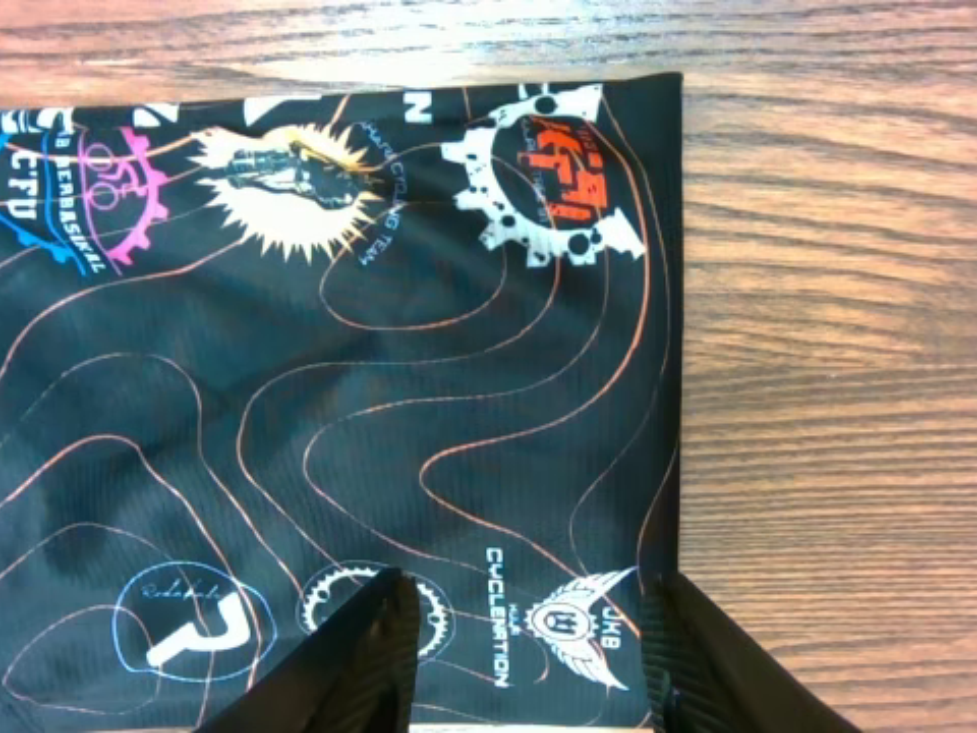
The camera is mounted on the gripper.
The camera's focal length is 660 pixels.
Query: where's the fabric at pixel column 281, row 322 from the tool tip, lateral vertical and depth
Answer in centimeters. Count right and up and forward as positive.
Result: -6.3, 1.1, 8.5
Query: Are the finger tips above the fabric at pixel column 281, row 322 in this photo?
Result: no
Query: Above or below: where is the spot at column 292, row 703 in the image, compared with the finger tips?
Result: below
